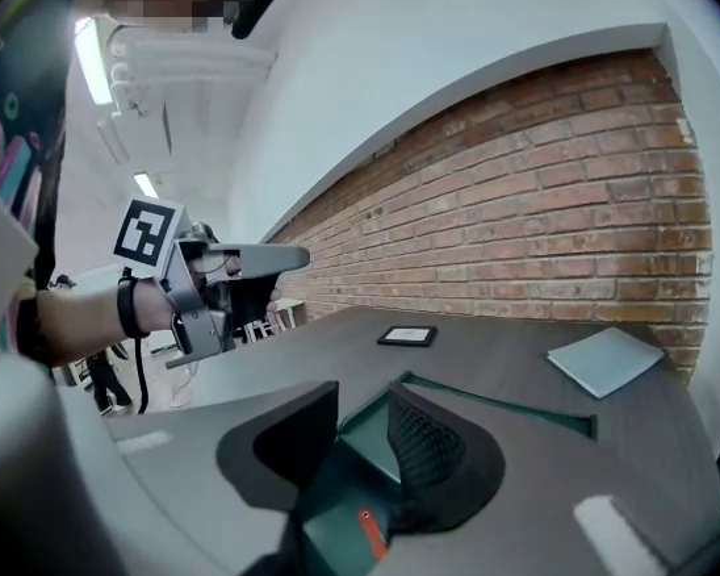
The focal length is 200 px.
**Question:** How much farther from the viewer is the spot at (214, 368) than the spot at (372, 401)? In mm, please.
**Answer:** 350mm

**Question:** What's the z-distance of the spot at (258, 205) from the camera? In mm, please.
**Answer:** 1772mm

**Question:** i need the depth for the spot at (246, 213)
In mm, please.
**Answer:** 2261mm

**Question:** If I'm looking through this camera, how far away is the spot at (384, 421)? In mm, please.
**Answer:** 209mm

